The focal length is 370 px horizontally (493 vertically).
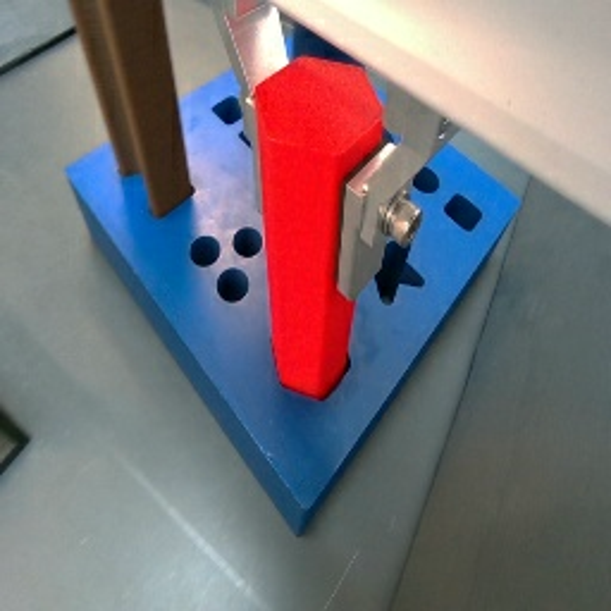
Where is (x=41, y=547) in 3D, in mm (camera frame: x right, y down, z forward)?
(-137, 97, 197)

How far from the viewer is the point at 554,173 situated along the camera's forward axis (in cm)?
6.5

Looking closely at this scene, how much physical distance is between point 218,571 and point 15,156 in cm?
31.4

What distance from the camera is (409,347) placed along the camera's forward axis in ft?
0.688

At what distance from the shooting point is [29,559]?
0.194 meters

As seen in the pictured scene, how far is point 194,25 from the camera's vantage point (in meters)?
0.437

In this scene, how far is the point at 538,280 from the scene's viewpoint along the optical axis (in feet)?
0.864

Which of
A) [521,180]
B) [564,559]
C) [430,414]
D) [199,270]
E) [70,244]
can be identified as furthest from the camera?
[521,180]

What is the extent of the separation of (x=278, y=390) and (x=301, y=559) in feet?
0.242

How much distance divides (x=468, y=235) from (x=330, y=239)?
165 millimetres

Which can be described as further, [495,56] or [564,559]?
[564,559]

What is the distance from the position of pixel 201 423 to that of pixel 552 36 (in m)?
0.219

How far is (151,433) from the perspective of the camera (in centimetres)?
22.7

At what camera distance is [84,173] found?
0.248 meters

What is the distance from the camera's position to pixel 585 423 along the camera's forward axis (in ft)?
0.603

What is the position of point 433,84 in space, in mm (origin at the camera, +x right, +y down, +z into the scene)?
(27, -33, 74)

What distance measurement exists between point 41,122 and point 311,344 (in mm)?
336

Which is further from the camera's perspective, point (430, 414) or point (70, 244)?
point (70, 244)

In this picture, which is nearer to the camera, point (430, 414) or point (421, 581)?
point (421, 581)

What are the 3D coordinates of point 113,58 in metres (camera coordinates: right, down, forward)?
(-0.082, -0.082, 0.163)

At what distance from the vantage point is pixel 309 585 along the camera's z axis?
0.198 metres

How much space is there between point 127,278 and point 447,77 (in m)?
0.222

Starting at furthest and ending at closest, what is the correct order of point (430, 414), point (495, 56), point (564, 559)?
1. point (430, 414)
2. point (564, 559)
3. point (495, 56)
